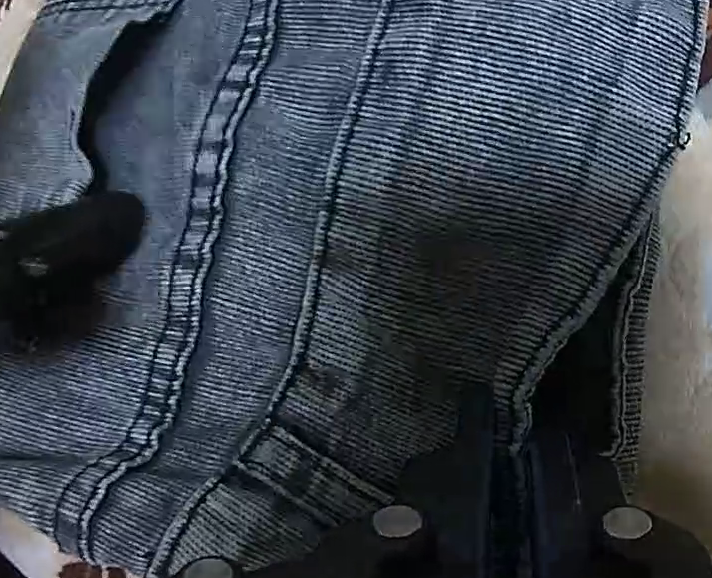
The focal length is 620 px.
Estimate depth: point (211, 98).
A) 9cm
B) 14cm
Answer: B
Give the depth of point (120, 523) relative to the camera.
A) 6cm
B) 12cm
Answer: B
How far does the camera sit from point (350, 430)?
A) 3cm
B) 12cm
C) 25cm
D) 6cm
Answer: B
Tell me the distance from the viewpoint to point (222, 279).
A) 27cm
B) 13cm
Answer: B
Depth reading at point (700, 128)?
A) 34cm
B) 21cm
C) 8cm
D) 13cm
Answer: D
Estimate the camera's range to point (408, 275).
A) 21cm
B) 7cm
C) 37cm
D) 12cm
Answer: D
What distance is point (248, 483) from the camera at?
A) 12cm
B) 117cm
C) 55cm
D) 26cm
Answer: A
